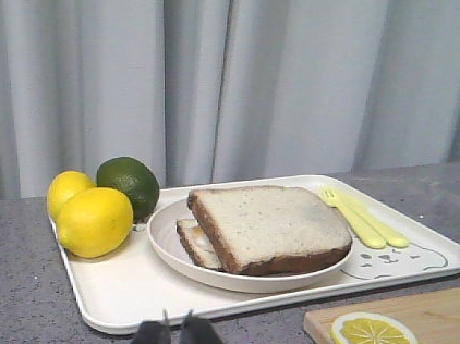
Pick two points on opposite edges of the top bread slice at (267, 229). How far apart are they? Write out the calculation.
Actual span ≈ 14.0 cm
Opposite edges: (204, 232), (348, 227)
Apparent span = √((348 - 204)² + (232 - 227)²) = 144 px
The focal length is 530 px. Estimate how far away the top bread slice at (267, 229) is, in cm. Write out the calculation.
Depth = focal length · actual span / apparent span = 530 · 14.0 / 144 = 51.5 cm
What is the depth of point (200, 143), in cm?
70.6
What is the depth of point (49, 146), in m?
0.66
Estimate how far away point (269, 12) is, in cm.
67.1
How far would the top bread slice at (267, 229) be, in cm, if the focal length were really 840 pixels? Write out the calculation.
Depth = focal length · actual span / apparent span = 840 · 14.0 / 144 = 81.7 cm
